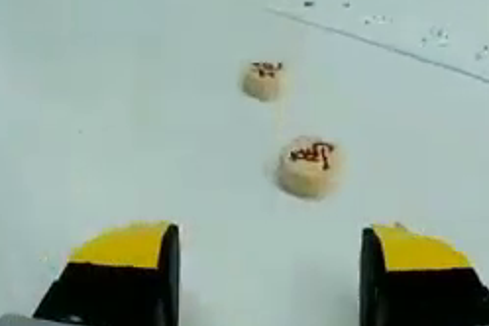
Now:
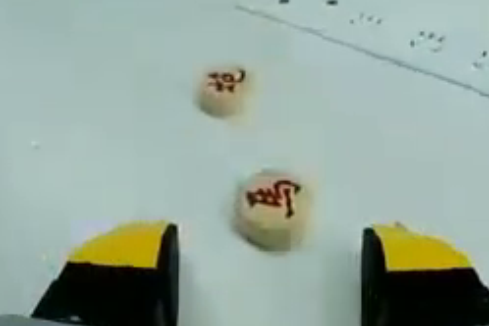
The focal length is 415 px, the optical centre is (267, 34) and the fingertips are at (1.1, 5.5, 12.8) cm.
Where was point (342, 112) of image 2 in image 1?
[363, 96]
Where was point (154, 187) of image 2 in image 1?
[197, 172]
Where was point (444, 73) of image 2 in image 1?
[451, 64]
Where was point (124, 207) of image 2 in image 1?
[160, 196]
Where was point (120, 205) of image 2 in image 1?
[159, 194]
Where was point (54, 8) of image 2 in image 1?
[93, 11]
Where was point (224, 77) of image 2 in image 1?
[265, 66]
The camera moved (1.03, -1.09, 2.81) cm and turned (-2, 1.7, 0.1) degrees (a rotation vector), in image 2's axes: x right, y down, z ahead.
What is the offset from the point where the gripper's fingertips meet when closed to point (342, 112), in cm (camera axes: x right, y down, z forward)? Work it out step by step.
Same point in image 1: (363, 96)
Lens distortion: small
Corrected for the turn = (363, 96) rotated by (2, -1.7, -0.1) degrees = (350, 81)
Shift in y = 81 - 112 = -31 px
Pixels from centre = 81 - 34 = 47 px
Depth = (focal length * move down - pixels from centre * move ahead) / shift = (415 * (-1.09) - 47 * 2.81) / (-31) = (-452.35 - 132.07) / (-31) = -584.42 / (-31) = 18.9 cm
Right of the camera = (x - centre x) * depth / focal length = (342 - 267) * 18.9 / 415 = 3.4 cm
Down from the camera = (y - centre y) * depth / focal length = (112 - 34) * 18.9 / 415 = 3.6 cm
From the fingertips = (right, down, depth) - fingertips = (3.4, 3.6, 18.9) - (1.1, 5.5, 12.8) = (2.3, -1.9, 6.1) cm
Is that point where the fingertips would close? no
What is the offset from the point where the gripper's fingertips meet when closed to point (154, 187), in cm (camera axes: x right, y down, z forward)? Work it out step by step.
Same point in image 1: (197, 172)
Lens distortion: too large to triangulate
Depth by eye ≈ 14.7 cm
Right of the camera ≈ -4.3 cm
Down from the camera ≈ 5.9 cm
From the fingertips = (right, down, depth) - fingertips = (-4.3, 5.9, 14.7) - (1.1, 5.5, 12.8) = (-5.4, 0.4, 1.9) cm
Is that point where the fingertips would close? no
